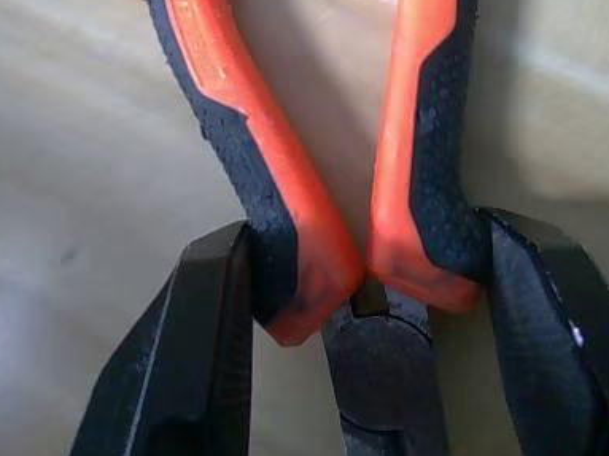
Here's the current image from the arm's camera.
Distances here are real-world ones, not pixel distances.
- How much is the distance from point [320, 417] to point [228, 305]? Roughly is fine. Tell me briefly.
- Roughly 4 cm.
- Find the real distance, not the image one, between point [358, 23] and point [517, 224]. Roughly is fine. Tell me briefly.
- ~5 cm
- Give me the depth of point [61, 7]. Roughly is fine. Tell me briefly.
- Around 12 cm.
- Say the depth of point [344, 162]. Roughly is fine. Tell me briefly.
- Roughly 11 cm.
